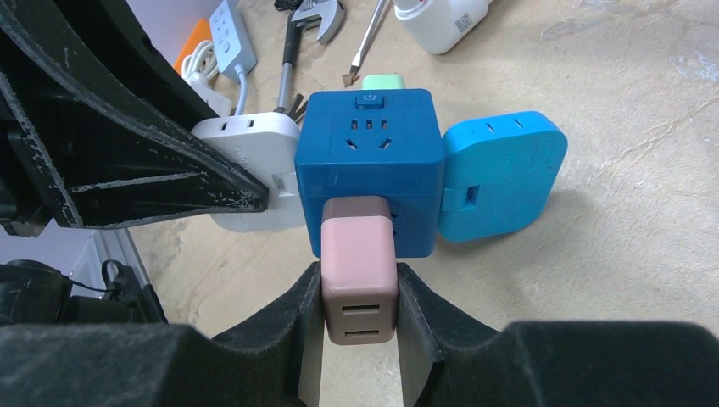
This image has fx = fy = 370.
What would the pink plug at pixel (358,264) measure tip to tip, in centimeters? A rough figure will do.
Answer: Roughly 5cm.
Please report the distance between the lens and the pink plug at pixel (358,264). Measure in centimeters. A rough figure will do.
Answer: About 12cm from the camera.
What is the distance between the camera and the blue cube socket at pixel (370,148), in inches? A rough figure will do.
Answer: 6in.
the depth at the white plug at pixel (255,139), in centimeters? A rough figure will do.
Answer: Its depth is about 16cm.
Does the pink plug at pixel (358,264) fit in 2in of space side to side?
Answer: yep
